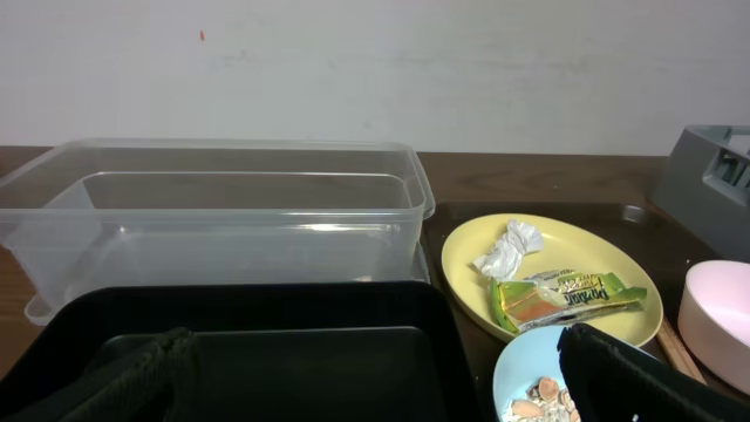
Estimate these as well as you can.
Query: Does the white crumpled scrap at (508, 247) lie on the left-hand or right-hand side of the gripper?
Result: Right, as far as I can tell.
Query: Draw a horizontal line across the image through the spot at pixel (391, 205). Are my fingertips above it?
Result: No.
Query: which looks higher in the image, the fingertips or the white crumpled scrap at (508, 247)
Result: In the image, the white crumpled scrap at (508, 247) appears higher than the fingertips.
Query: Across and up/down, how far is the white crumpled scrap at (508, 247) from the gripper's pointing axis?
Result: It's 0.122 m right and 0.115 m down in the gripper's frame.
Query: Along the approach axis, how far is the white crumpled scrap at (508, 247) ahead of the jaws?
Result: That'd be 0.236 m.
